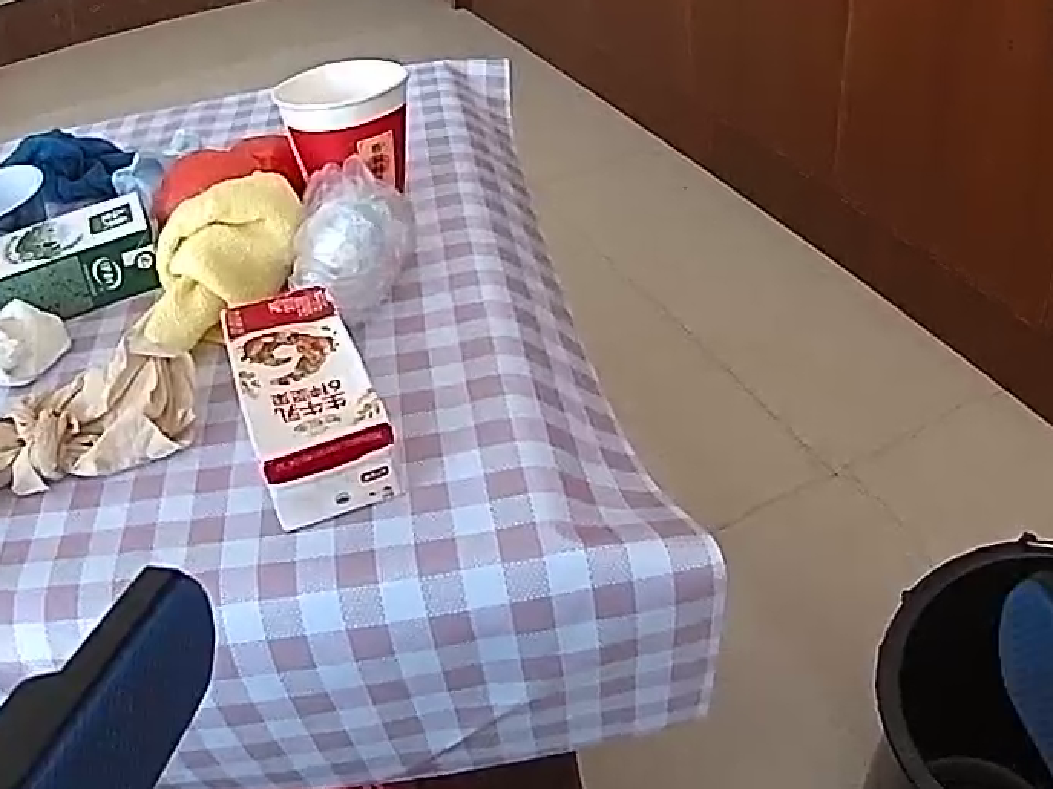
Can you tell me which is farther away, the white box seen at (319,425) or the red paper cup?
the red paper cup
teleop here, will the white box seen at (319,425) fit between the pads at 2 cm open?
no
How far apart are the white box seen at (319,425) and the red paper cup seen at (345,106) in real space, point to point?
roughly 20.4 cm
